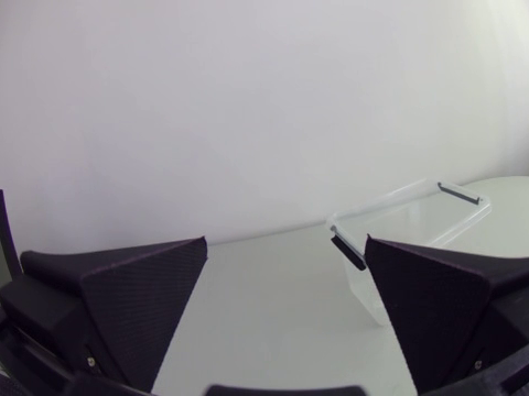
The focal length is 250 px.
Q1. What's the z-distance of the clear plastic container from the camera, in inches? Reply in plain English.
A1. It's 19.8 inches away.

